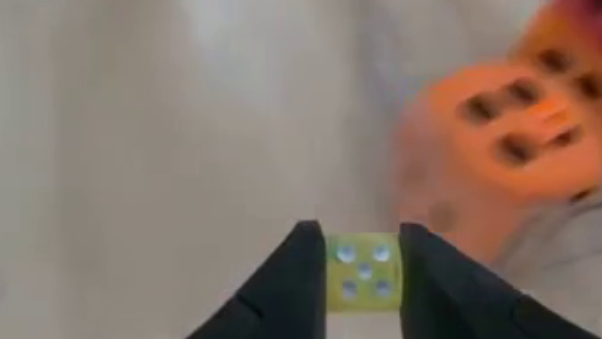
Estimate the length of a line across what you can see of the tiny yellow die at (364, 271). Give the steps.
Physical size ~ 1.4 cm
Opposite edges: (364, 233), (364, 311)
Size in pixels = 311 - 233 = 78 px
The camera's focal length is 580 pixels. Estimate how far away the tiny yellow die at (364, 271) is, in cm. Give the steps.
Depth = focal length * physical size / size in pixels = 580 * 1.4 / 78 = 10.4 cm
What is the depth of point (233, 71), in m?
0.387
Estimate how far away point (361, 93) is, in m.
0.385
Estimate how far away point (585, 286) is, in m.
0.312
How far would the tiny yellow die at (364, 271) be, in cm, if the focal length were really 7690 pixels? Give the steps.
Depth = focal length * physical size / size in pixels = 7690 * 1.4 / 78 = 138.0 cm
